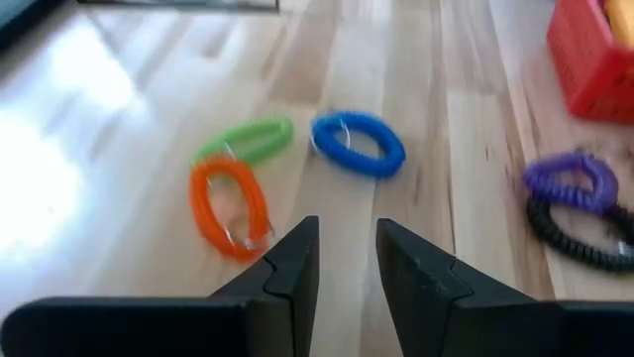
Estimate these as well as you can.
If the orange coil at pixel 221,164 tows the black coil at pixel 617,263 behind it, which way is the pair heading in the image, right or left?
left
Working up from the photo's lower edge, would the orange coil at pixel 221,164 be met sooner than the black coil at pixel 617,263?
no
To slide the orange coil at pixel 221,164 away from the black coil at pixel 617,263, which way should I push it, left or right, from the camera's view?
left
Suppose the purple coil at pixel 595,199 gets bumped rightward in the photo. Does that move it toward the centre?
no
